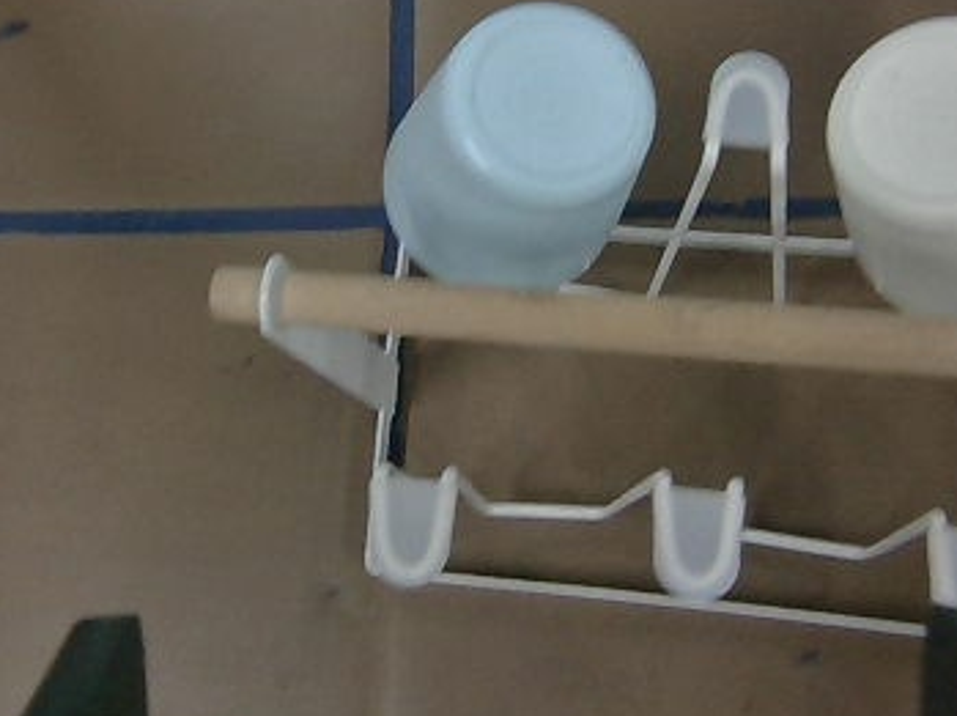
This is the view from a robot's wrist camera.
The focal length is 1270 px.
> For the cup at (516,154), give the up-or-down offset from the gripper's boresight in the wrist image. (Unit: centimetres) No need to be exact.
5 centimetres up
> Going 30 centimetres along the direction the fingers point: short of the cup at (516,154) still? Yes or no?
no
